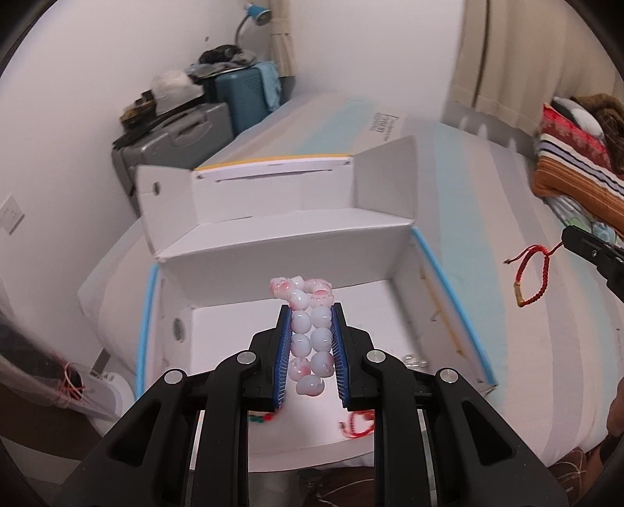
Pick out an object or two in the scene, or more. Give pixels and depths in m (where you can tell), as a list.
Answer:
- pink-and-white beaded bracelet [310,331]
- open white box [272,249]: 0.283 m

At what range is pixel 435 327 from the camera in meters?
0.264

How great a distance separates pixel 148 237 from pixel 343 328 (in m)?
0.258

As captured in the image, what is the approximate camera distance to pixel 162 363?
0.208 m

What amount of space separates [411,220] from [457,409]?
0.283m

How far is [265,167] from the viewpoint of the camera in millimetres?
453

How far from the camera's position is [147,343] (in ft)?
0.622

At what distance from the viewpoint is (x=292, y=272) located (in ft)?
1.048

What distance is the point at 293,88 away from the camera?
1102mm

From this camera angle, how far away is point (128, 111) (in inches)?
20.80

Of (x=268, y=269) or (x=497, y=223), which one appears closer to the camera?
(x=268, y=269)

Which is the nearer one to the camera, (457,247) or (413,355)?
(413,355)

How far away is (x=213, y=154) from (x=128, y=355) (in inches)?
29.61

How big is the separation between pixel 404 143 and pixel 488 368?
11.69 inches

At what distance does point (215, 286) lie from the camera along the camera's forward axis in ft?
1.011

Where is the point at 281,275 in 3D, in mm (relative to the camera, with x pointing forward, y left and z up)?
(319, 38, -25)

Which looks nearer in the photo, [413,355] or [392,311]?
[413,355]

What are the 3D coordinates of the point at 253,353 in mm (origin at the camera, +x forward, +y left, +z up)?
(77, 20, -34)
